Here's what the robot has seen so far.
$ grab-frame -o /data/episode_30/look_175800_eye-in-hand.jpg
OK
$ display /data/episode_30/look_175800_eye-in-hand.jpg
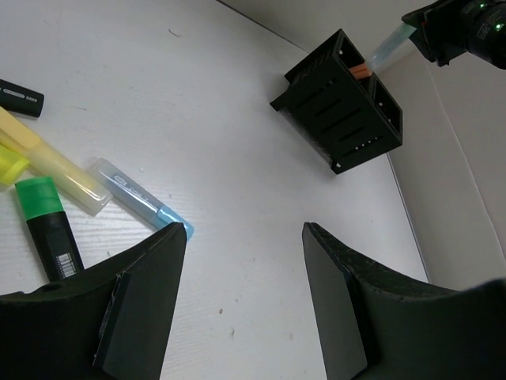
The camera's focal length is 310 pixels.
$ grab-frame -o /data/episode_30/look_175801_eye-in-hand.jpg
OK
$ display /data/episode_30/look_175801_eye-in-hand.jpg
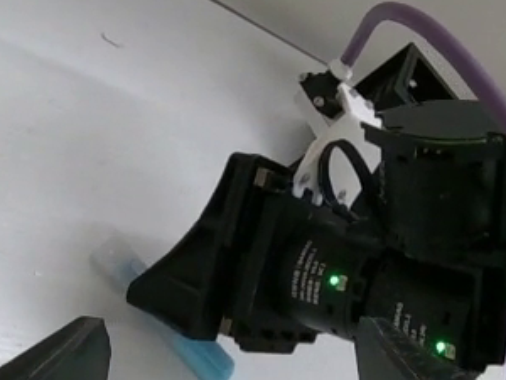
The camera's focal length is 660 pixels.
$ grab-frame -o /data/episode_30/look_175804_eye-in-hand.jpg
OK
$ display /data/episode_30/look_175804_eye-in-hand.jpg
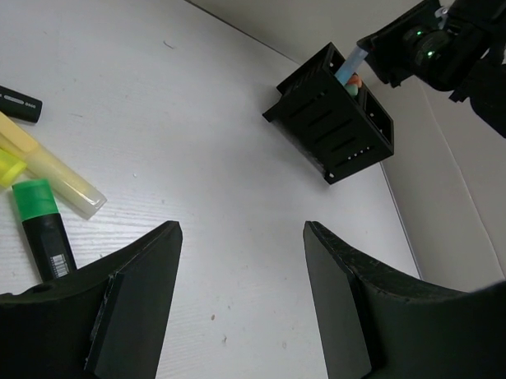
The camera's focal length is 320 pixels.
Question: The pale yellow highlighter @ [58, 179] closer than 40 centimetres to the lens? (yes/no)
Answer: yes

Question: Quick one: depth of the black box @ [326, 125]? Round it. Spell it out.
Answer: fifty-two centimetres

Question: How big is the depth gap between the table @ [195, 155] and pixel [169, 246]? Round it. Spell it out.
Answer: twenty-eight centimetres

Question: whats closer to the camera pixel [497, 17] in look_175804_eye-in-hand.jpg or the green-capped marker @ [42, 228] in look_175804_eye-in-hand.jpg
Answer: the green-capped marker @ [42, 228] in look_175804_eye-in-hand.jpg

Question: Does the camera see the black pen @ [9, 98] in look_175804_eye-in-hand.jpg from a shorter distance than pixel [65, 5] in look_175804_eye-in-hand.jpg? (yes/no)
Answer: yes

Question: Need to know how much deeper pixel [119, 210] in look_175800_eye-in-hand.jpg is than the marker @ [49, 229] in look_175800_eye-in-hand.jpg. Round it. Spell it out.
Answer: six centimetres

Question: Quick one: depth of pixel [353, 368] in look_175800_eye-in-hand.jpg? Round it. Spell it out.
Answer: eight centimetres

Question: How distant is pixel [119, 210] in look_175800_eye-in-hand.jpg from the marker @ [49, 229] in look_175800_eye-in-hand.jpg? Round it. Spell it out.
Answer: seven centimetres

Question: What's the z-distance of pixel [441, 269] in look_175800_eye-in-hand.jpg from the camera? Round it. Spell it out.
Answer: seventy-four centimetres

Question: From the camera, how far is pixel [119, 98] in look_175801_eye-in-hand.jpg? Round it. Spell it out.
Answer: fifty centimetres

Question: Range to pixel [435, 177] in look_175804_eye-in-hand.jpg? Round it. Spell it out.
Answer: seventy-seven centimetres

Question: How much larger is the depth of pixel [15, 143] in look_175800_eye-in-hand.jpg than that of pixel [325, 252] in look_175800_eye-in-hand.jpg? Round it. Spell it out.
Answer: fourteen centimetres

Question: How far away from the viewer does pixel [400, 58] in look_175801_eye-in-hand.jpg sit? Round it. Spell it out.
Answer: fifty-eight centimetres

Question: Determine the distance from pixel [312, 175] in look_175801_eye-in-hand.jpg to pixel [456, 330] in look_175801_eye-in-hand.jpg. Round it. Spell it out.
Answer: eleven centimetres

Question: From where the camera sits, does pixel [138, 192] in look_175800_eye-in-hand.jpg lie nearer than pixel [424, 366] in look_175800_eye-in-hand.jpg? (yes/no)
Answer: no

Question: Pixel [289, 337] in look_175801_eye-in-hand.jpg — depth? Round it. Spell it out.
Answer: thirty-six centimetres

